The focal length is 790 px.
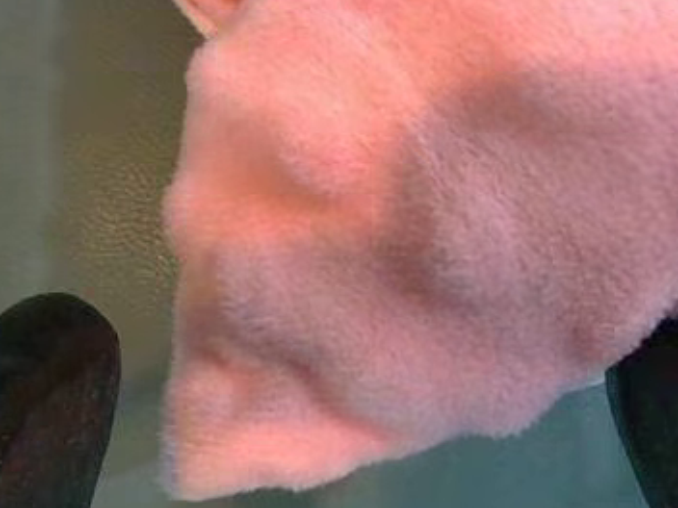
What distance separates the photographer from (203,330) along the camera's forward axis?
9.3 cm

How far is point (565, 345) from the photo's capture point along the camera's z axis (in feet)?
0.28

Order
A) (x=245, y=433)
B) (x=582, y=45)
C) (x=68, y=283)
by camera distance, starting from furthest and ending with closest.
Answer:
1. (x=68, y=283)
2. (x=245, y=433)
3. (x=582, y=45)

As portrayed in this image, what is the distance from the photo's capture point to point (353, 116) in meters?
0.08

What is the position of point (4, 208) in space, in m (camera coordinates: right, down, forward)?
(-0.088, -0.012, 0.203)

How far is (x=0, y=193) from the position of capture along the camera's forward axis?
203 millimetres

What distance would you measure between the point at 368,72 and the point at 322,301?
24mm

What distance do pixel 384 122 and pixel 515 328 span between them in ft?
0.08

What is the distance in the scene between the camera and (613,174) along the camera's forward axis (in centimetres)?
7.4

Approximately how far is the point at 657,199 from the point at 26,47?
18.2cm

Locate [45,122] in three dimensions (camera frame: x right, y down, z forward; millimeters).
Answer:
(-76, -34, 203)

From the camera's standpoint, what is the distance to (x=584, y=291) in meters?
0.08

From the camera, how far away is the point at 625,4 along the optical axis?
0.07 m

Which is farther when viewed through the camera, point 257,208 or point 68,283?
point 68,283

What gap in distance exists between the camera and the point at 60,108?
0.20 meters

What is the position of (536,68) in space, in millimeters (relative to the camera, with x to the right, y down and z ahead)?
(18, -16, 71)

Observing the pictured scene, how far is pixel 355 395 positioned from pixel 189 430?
0.93 inches

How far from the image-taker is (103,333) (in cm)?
9.0

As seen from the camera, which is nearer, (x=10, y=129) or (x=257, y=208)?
(x=257, y=208)

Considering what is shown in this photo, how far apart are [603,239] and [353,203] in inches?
0.98

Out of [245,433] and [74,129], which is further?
[74,129]

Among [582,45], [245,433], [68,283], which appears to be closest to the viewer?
[582,45]
